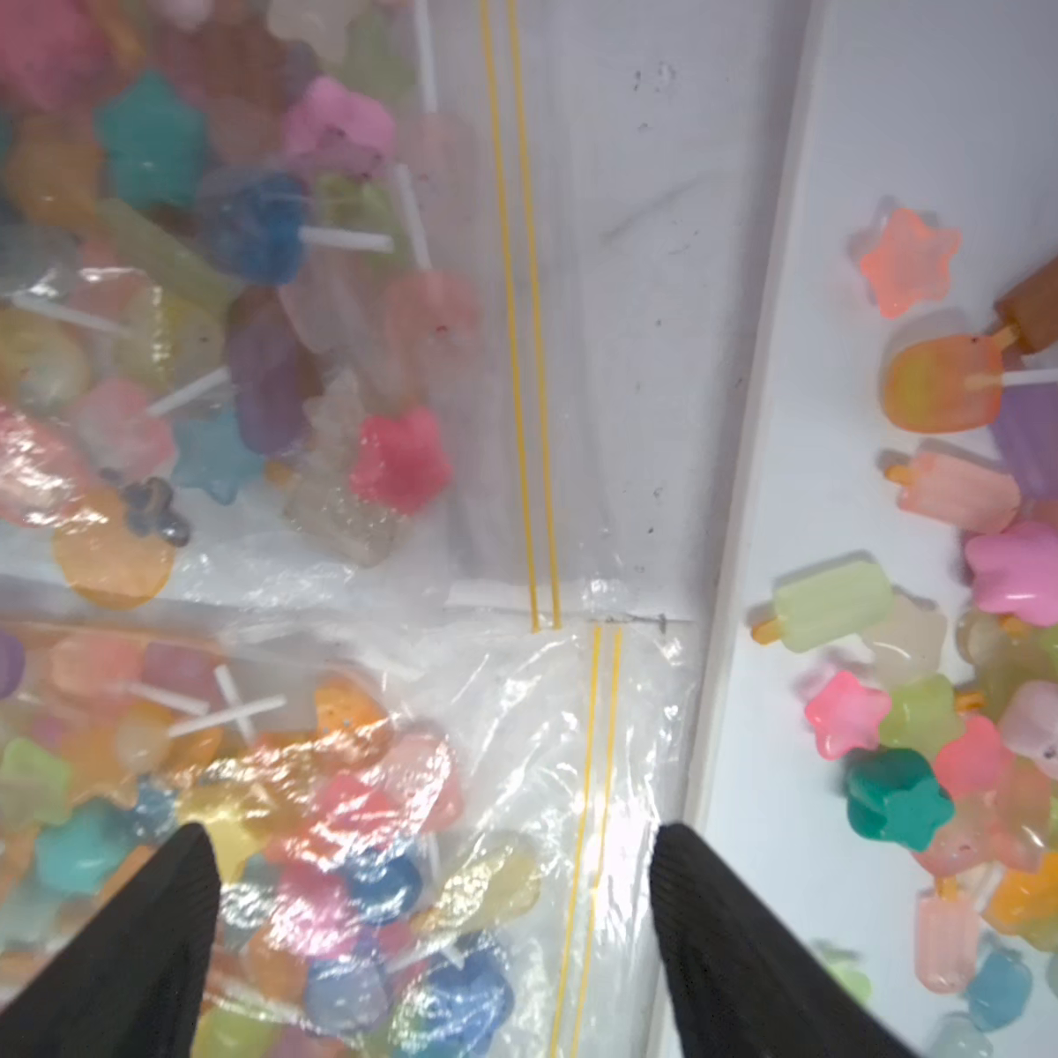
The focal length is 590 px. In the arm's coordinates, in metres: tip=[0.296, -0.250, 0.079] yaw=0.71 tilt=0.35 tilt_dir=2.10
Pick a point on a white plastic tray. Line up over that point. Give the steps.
White plastic tray: at (1053, 122)
Spot straight below the gripper: (430, 700)
Offset right in the picture ~ 0.142 m
Offset up in the picture ~ 0.128 m
Picture right, in the arm's axes = (cos(yaw), sin(yaw)) = (cos(0.71), sin(0.71)) = (0.758, 0.652)
Picture up, in the arm's axes = (-sin(yaw), cos(yaw)) = (-0.652, 0.758)
Move = offset right * picture right + offset up * picture up = 0.142 * (0.758, 0.652) + 0.128 * (-0.652, 0.758) = (0.024, 0.190) m
Goal = tip + move = (0.296, -0.250) + (0.024, 0.190) = (0.320, -0.060) m
Length of the move = sqrt(0.024**2 + 0.190**2) = 0.192 m
Lined up to begin with (within 0.02 m)? 0.192 >= 0.02, so no
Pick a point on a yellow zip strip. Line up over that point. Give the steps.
Yellow zip strip: at (506, 292)
Spot straight below the gripper: (430, 700)
Offset right in the picture ~ 0.018 m
Offset up in the picture ~ 0.093 m
Picture right, in the arm's axes = (cos(yaw), sin(yaw)) = (cos(0.71), sin(0.71)) = (0.758, 0.652)
Picture up, in the arm's axes = (-sin(yaw), cos(yaw)) = (-0.652, 0.758)
Move = offset right * picture right + offset up * picture up = 0.018 * (0.758, 0.652) + 0.093 * (-0.652, 0.758) = (-0.047, 0.082) m
Goal = tip + move = (0.296, -0.250) + (-0.047, 0.082) = (0.249, -0.168) m
Length of the move = sqrt((-0.047)**2 + 0.082**2) = 0.095 m
Lined up to begin with (within 0.02 m)? 0.095 >= 0.02, so no
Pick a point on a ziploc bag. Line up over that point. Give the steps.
Ziploc bag: at (71, 280)
Spot straight below the gripper: (430, 700)
Offset right in the picture ~ -0.073 m
Offset up in the picture ~ 0.093 m
Picture right, in the arm's axes = (cos(yaw), sin(yaw)) = (cos(0.71), sin(0.71)) = (0.758, 0.652)
Picture up, in the arm's axes = (-sin(yaw), cos(yaw)) = (-0.652, 0.758)
Move = offset right * picture right + offset up * picture up = -0.073 * (0.758, 0.652) + 0.093 * (-0.652, 0.758) = (-0.116, 0.023) m
Goal = tip + move = (0.296, -0.250) + (-0.116, 0.023) = (0.180, -0.227) m
Length of the move = sqrt((-0.116)**2 + 0.023**2) = 0.118 m
Lined up to begin with (within 0.02 m)? 0.118 >= 0.02, so no
